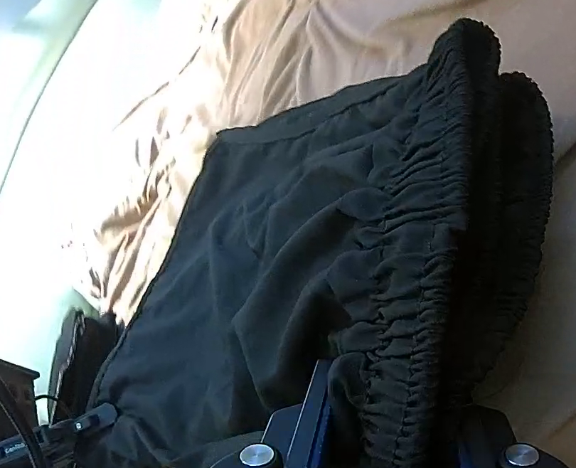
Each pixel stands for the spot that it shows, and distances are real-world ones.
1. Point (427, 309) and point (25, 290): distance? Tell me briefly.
roughly 1180 mm
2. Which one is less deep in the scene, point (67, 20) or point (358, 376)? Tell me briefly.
The nearer one is point (358, 376).
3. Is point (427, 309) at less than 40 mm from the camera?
nope
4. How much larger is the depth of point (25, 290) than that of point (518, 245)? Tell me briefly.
It's 907 mm deeper.
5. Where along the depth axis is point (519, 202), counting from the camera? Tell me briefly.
I'd say 114 mm.
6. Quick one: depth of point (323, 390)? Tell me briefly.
Maybe 105 mm.
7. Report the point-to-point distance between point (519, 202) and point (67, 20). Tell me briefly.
Straight line: 1602 mm.
